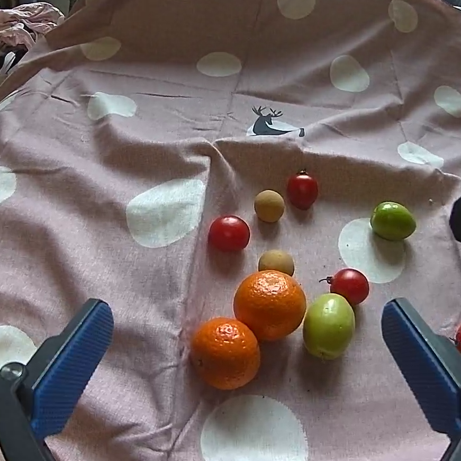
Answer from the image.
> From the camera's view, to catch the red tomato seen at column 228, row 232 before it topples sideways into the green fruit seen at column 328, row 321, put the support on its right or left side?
right
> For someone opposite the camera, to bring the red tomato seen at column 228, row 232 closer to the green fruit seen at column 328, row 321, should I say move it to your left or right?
left
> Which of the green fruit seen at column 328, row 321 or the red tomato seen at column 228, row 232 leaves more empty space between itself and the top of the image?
the green fruit
